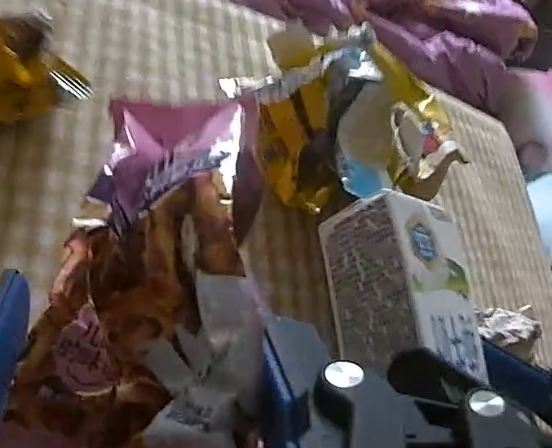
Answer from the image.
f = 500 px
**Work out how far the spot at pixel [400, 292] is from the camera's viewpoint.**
It's 17.6 cm away.

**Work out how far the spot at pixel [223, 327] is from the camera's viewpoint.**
It's 9.9 cm away.

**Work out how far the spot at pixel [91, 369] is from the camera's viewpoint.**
It's 9.9 cm away.

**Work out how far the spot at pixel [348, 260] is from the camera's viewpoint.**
It's 19.4 cm away.

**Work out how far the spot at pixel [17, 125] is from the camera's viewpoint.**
It's 17.6 cm away.

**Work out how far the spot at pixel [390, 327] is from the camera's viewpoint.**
It's 17.5 cm away.

